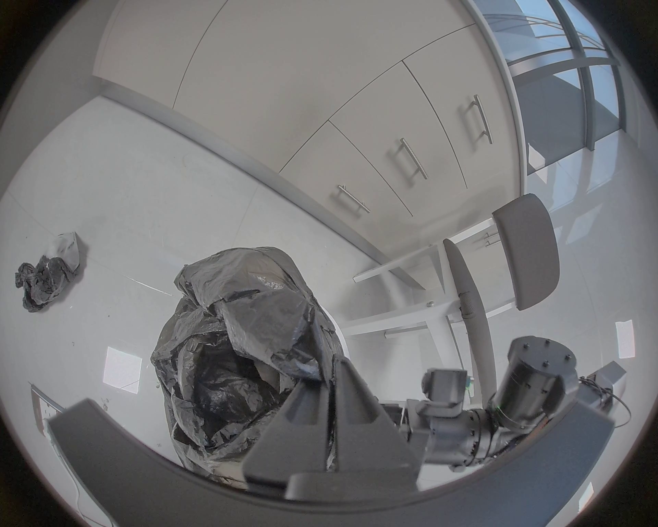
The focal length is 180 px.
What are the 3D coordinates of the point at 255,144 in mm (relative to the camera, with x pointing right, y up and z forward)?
(-201, 324, 406)

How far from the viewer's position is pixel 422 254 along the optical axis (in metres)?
0.586

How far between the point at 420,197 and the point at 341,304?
0.482m

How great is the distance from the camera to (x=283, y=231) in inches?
22.72

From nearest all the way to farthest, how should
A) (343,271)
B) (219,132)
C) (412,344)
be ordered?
(219,132), (343,271), (412,344)

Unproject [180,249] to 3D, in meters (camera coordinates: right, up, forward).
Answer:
(-0.338, 0.033, 0.331)

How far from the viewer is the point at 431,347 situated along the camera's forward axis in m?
1.058

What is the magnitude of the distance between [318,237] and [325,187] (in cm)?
21.8

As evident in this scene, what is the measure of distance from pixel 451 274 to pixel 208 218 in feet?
1.920

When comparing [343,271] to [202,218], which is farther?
[343,271]

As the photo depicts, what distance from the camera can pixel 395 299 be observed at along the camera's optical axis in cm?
103.6

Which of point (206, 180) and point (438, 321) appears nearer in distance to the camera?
point (438, 321)

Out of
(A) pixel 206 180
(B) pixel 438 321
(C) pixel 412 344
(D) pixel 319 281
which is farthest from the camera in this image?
(C) pixel 412 344

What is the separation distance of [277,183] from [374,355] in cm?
78.7

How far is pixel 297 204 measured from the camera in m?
0.666

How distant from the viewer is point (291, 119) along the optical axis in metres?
0.352

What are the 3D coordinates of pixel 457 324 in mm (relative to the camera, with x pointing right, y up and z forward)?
(229, -107, 266)

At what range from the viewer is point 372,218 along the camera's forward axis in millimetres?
651

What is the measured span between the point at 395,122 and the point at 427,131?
91mm

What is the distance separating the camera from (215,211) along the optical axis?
1.375ft

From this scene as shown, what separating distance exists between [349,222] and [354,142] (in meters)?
0.315

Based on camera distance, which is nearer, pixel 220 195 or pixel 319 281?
pixel 220 195

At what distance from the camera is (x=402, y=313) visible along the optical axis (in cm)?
31.6
